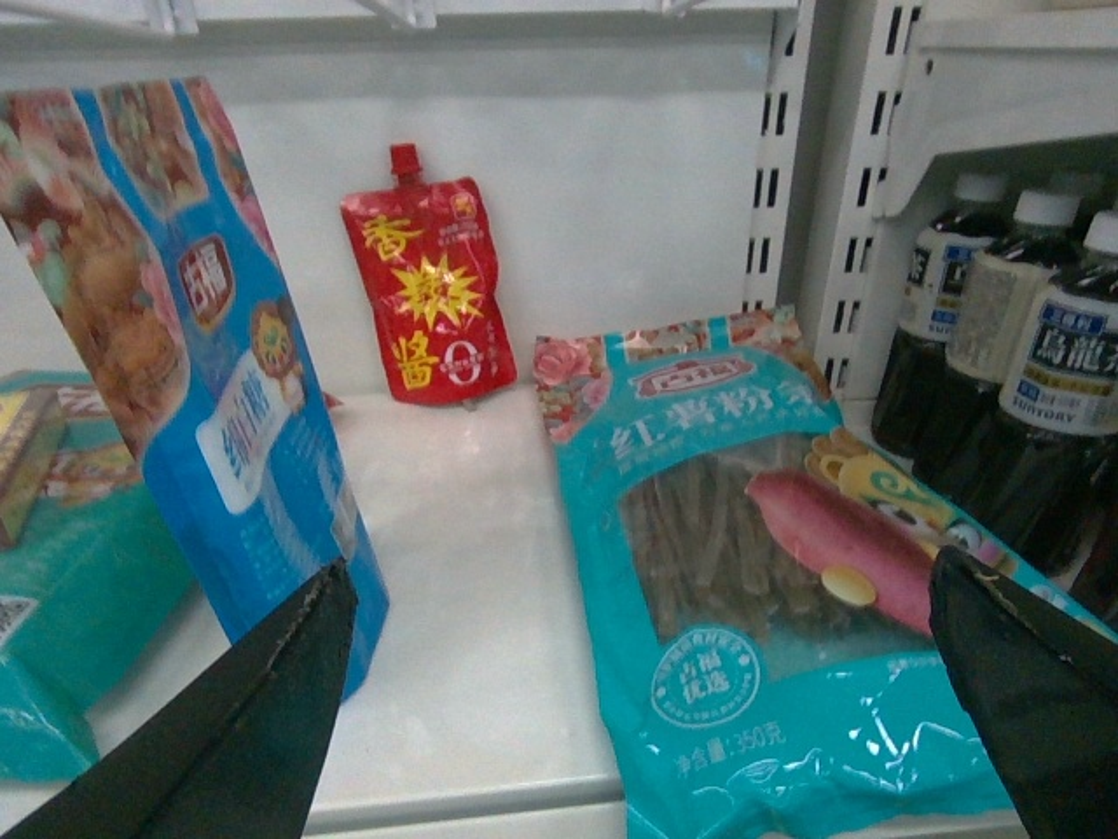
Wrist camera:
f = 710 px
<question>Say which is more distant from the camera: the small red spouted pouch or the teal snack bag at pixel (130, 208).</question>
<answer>small red spouted pouch</answer>
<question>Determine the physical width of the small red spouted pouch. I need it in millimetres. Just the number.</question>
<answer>91</answer>
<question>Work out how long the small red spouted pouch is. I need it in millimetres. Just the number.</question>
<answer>175</answer>
